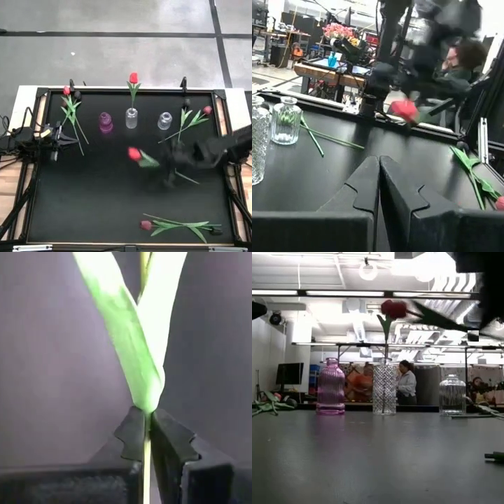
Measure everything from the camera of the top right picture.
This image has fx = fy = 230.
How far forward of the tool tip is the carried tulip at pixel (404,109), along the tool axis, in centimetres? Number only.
32.9
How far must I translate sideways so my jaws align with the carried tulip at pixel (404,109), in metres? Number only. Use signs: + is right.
+0.074
